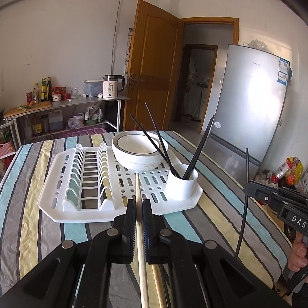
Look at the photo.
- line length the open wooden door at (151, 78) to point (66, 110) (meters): 1.04
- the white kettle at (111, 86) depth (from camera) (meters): 1.22
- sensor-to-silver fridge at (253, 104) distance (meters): 0.79
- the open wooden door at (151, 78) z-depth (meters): 1.56
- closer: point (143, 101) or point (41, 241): point (41, 241)
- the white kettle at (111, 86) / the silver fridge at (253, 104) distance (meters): 1.18
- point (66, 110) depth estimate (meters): 1.37
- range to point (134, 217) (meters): 0.09
